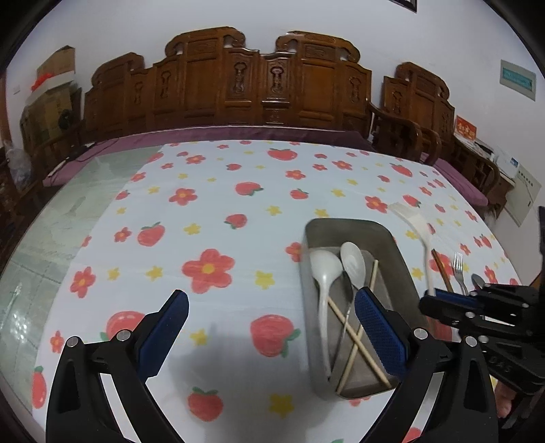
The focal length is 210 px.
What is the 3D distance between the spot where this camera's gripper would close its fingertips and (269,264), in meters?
0.142

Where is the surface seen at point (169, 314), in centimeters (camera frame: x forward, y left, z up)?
(8.6, 5.0, -4.0)

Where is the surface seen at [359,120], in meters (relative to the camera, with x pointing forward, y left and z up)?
(1.100, -0.546, 0.701)

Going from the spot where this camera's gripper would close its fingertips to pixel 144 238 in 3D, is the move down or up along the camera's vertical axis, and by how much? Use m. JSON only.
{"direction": "up", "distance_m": 0.024}

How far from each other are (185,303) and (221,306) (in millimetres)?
128

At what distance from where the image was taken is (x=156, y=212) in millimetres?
338

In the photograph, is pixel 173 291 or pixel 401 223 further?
pixel 401 223

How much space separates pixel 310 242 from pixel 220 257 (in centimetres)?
12.3

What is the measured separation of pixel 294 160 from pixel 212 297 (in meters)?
0.400

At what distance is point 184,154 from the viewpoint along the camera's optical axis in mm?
519

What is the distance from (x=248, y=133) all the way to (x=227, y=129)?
0.141m

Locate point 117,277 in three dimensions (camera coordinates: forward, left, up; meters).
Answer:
(0.234, 0.220, -0.065)

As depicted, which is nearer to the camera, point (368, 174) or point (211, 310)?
point (211, 310)

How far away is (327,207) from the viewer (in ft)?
1.221

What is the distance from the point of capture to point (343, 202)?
387 mm

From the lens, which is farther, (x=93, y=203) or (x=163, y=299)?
(x=93, y=203)

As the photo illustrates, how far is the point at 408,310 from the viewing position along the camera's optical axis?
0.636 feet

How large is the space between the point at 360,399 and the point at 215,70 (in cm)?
145.5

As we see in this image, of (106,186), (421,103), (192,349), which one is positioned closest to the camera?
(192,349)

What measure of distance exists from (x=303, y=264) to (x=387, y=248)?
122 mm

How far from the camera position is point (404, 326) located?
7.2 cm

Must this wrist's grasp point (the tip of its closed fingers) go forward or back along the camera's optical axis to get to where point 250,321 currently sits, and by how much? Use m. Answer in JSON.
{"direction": "forward", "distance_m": 0.084}

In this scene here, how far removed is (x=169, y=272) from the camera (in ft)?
0.823

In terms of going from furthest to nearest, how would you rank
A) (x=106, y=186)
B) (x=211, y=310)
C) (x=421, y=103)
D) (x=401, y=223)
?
(x=421, y=103) → (x=106, y=186) → (x=401, y=223) → (x=211, y=310)

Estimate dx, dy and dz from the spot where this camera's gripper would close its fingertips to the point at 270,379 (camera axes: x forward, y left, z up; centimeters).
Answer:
(3.8, 0.1, -10.9)

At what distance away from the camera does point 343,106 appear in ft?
3.498

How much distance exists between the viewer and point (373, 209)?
0.379m
